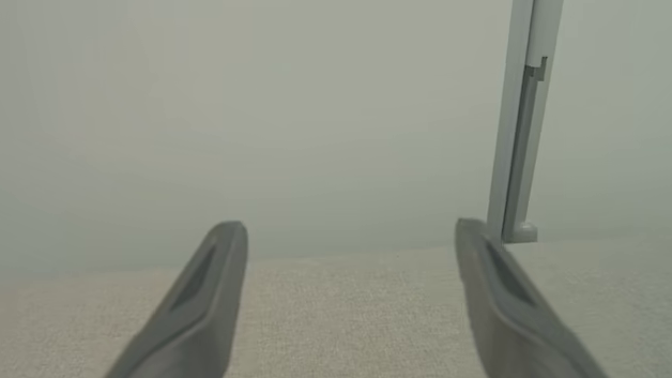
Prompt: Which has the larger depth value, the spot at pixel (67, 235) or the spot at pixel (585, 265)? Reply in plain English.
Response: The spot at pixel (67, 235) lies farther out.

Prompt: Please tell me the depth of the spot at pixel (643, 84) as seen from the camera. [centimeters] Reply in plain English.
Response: Roughly 76.0 centimetres.

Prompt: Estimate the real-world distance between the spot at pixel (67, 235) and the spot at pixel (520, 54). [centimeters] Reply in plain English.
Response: Somewhere around 67.1 centimetres.

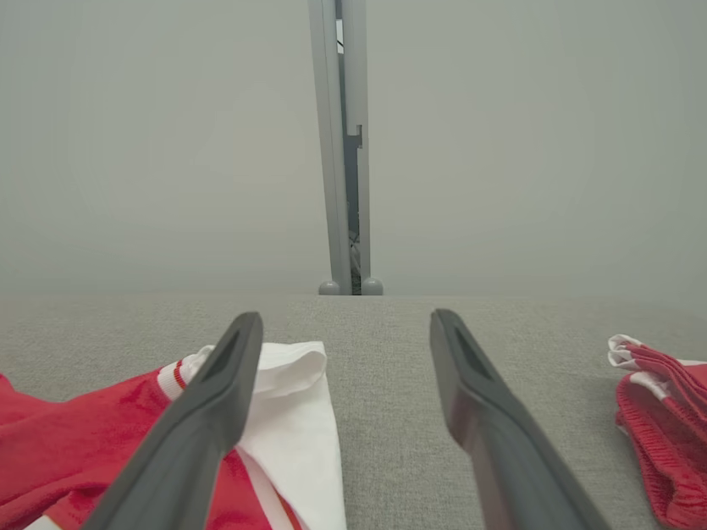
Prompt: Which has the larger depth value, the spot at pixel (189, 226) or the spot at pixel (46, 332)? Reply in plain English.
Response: The spot at pixel (189, 226) lies farther out.

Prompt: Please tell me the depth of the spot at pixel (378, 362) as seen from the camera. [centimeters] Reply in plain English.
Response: Roughly 33.1 centimetres.

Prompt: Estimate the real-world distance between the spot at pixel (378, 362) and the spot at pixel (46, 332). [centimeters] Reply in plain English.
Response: Somewhere around 32.4 centimetres.

